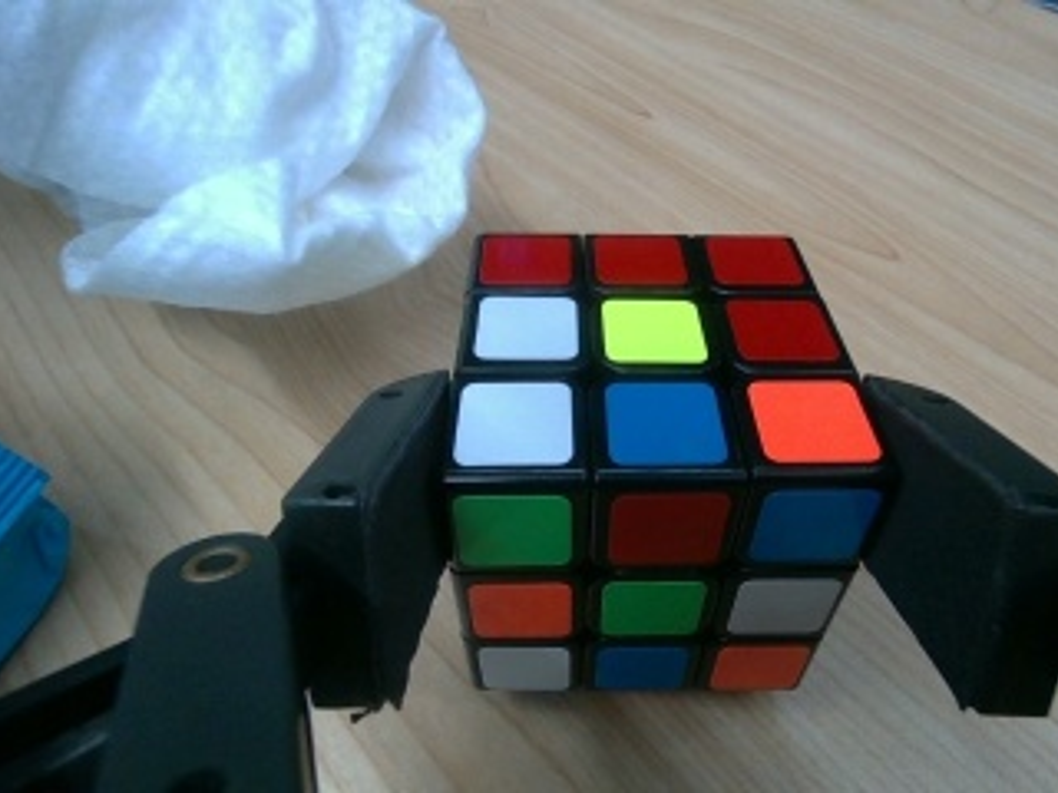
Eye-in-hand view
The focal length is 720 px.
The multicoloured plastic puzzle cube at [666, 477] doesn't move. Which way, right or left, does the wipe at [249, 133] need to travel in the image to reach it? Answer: Right
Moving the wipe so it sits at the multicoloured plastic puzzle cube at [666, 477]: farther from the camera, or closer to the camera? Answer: Closer
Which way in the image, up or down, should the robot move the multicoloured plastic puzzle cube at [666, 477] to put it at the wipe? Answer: Up
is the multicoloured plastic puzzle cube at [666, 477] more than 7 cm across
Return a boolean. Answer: False
